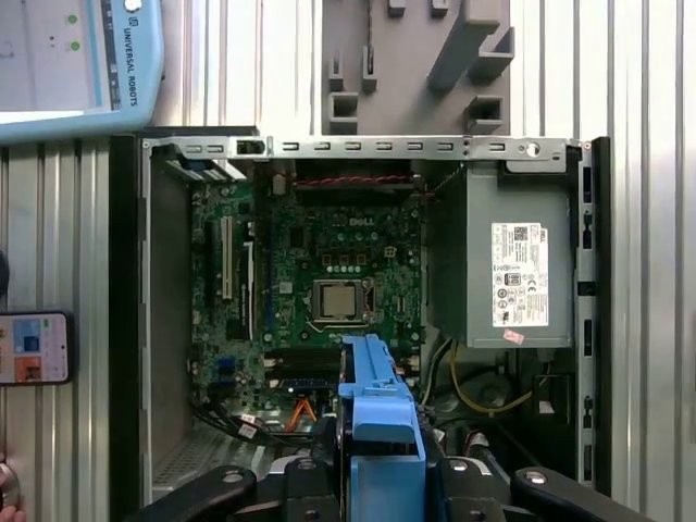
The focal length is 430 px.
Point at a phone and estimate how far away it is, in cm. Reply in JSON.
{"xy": [35, 337], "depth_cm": 45.5}
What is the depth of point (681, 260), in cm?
48.0
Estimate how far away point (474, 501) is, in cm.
9.3
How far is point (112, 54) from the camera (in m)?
0.439
